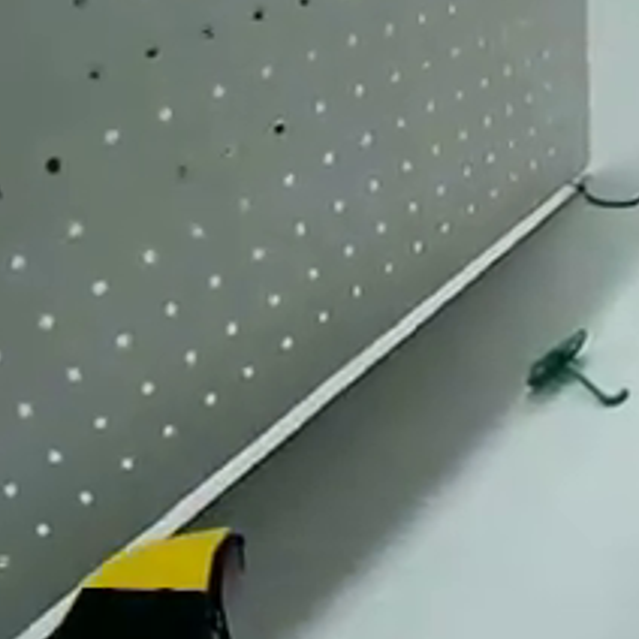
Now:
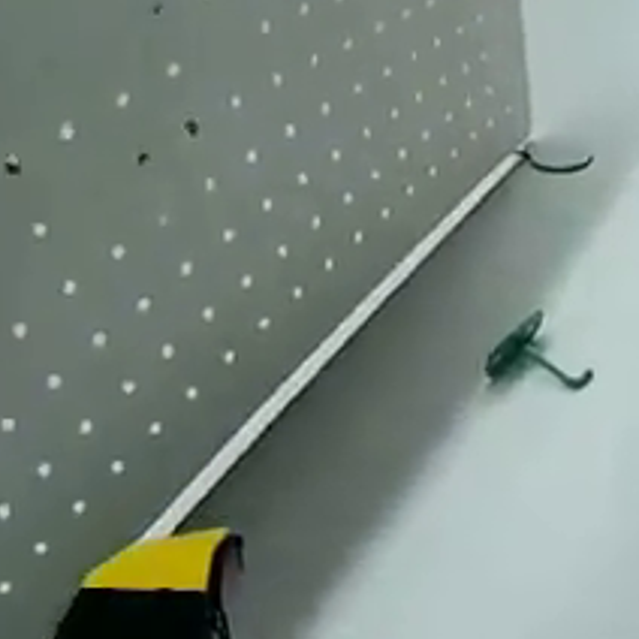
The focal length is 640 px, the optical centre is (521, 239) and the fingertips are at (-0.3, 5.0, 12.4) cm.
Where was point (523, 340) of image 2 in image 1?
[566, 357]
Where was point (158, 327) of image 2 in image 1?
[183, 333]
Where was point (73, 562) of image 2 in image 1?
[76, 548]
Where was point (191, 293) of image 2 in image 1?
[218, 305]
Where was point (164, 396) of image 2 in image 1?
[182, 400]
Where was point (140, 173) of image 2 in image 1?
[177, 185]
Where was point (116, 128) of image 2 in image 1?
[159, 139]
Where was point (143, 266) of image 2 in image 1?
[173, 274]
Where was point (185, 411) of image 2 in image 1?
[202, 417]
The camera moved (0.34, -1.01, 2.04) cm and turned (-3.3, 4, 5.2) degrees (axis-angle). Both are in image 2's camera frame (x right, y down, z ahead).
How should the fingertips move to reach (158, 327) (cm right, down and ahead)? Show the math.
Match in image 1: (183, 333)
Lens distortion: too large to triangulate
Depth ~ 23.4 cm
Right of the camera ~ -15.1 cm
Down from the camera ~ 3.7 cm
Offset = (right, down, depth) - fingertips = (-15.1, 3.7, 23.4) - (-0.3, 5.0, 12.4) = (-14.8, -1.3, 11.0) cm
Would closing now pinch that exact spot? no
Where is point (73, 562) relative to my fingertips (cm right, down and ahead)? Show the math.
Match in image 1: (76, 548)
Lens distortion: too large to triangulate
Depth ~ 19.5 cm
Right of the camera ~ -18.9 cm
Down from the camera ~ 13.7 cm
Offset = (right, down, depth) - fingertips = (-18.9, 13.7, 19.5) - (-0.3, 5.0, 12.4) = (-18.6, 8.7, 7.1) cm
Would closing now pinch that exact spot? no
